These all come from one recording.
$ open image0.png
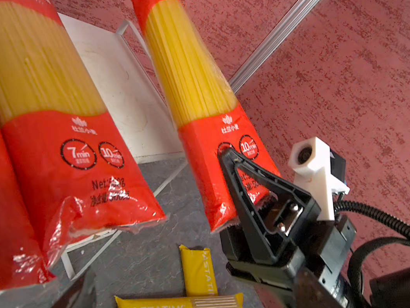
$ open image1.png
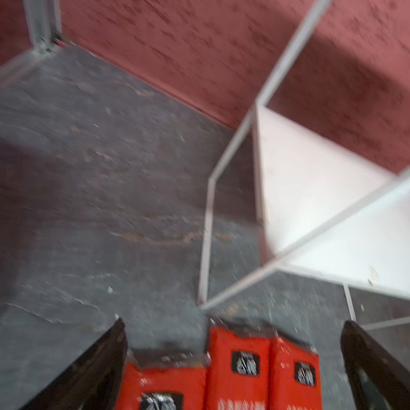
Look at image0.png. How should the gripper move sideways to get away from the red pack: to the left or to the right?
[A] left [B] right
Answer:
[B]
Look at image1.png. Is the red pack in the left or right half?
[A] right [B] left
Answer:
[A]
